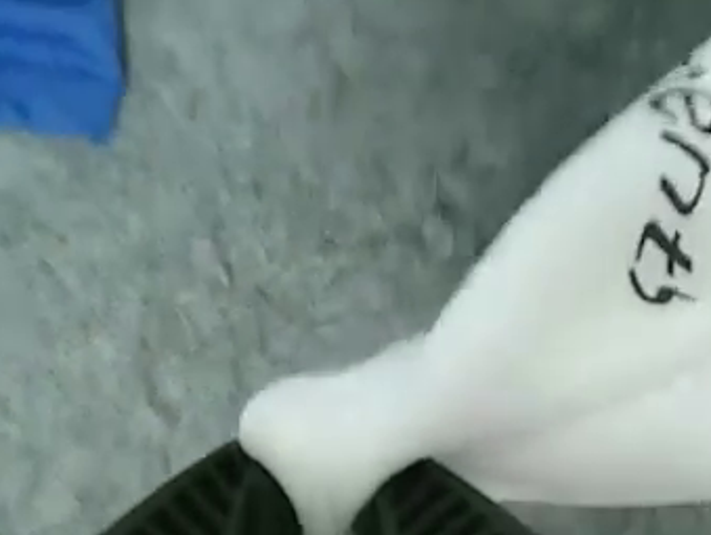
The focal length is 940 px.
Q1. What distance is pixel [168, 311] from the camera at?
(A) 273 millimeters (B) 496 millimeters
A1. A

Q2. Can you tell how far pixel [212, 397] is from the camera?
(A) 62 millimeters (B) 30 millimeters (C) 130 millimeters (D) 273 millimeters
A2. D

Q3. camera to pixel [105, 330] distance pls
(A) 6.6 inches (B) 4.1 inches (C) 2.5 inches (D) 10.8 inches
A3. D

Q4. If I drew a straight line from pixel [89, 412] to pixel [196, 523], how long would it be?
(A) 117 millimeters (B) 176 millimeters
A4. B

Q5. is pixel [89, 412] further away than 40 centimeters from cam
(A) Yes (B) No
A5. B

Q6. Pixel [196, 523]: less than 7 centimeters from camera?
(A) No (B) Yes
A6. A

